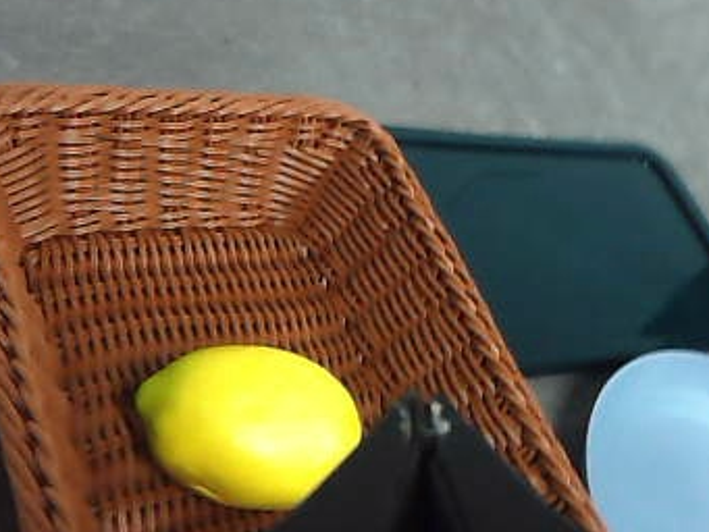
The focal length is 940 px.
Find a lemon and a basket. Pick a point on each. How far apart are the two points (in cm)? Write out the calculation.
Lemon: at (252, 422), depth: about 31.6 cm
Basket: at (138, 229), depth: about 41.0 cm
Gap in the image plane: about 9.3 cm
Depth gap = 41.0 - 31.6 = 9.4 cm
Distance = sqrt(gap in the image plane^2 + depth gap^2) = sqrt(9.3^2 + 9.4^2) = 13.2 cm
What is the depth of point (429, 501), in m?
0.111
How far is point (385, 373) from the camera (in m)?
0.415
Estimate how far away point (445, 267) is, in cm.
40.7
